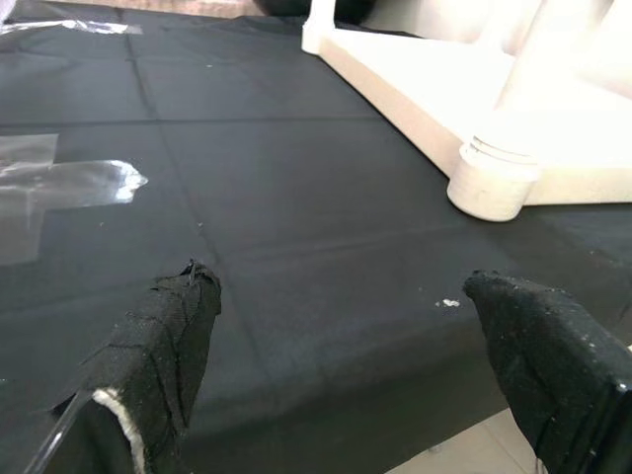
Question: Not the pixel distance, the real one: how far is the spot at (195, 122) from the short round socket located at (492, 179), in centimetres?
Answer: Approximately 24.9 centimetres.

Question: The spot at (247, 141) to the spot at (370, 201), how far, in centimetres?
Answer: Approximately 12.2 centimetres.

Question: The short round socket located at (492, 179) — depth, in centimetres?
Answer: Approximately 27.9 centimetres.

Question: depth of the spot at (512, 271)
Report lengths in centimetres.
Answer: Approximately 24.9 centimetres.

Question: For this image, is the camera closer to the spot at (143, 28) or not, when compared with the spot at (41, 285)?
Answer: No.

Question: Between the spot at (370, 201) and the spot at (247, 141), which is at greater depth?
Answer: The spot at (247, 141).

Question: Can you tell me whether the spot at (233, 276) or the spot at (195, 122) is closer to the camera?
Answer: The spot at (233, 276).

